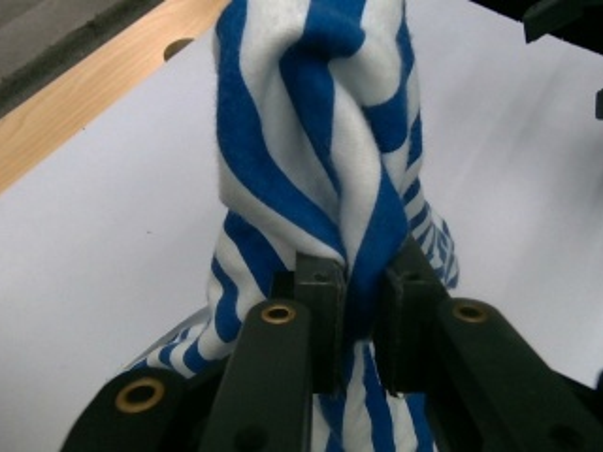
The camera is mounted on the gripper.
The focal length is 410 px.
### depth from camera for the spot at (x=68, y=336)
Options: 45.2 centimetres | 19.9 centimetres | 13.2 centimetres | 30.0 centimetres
30.0 centimetres

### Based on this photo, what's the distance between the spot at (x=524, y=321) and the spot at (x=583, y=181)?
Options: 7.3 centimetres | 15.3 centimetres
15.3 centimetres

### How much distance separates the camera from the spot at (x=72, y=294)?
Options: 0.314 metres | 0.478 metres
0.314 metres

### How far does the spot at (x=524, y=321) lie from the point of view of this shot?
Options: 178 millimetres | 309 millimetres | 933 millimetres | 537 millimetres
309 millimetres

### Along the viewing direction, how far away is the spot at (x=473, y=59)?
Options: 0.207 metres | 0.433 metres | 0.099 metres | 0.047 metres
0.433 metres

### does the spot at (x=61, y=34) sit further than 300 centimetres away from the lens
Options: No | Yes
No

